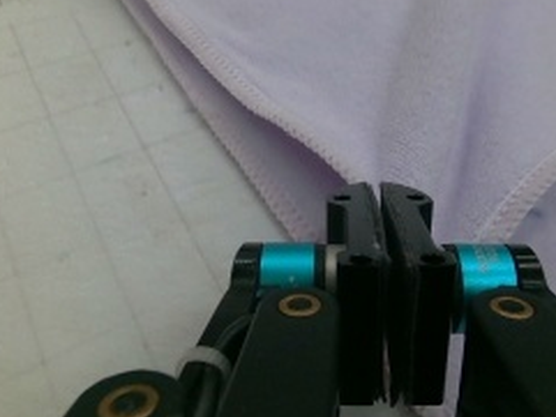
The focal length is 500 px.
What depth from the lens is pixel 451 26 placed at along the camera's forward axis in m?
0.194

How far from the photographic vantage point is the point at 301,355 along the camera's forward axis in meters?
0.062

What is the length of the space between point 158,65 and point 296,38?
5.5 centimetres

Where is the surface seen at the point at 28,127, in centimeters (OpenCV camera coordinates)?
(-7.1, -2.3, 15.0)

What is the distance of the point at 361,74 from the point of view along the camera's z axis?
7.10 inches

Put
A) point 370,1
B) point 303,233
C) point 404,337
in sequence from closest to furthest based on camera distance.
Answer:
point 404,337, point 303,233, point 370,1

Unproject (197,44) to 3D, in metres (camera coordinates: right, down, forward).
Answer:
(-0.026, -0.054, 0.169)

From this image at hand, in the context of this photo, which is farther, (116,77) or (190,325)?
(116,77)

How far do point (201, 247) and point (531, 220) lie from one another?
89 millimetres

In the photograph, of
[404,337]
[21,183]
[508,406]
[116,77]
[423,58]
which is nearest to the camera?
[508,406]

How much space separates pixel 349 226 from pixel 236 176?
59 millimetres

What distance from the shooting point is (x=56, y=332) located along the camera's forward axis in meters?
0.115

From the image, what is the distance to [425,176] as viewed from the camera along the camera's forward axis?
0.144m

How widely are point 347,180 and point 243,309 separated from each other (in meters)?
0.059

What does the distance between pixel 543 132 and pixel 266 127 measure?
0.096 m

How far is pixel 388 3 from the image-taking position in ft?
0.676

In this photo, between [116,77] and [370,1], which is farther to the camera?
[370,1]

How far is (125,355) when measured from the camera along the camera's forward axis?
0.112 metres

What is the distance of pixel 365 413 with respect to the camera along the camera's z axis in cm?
10.0

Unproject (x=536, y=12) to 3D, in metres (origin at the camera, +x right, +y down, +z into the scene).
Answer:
(0.114, -0.087, 0.210)

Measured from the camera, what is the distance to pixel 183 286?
12.2 cm

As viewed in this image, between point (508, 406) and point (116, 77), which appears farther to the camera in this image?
point (116, 77)

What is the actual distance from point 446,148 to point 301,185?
0.057m
